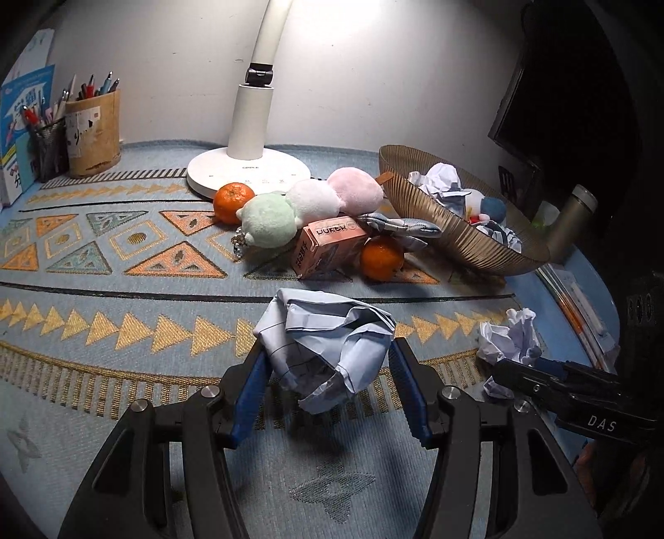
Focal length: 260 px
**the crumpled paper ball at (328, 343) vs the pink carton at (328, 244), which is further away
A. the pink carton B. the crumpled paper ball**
A. the pink carton

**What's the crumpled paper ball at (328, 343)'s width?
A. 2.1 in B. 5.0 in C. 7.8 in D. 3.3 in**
A. 2.1 in

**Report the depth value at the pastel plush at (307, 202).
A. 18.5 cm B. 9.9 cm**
A. 18.5 cm

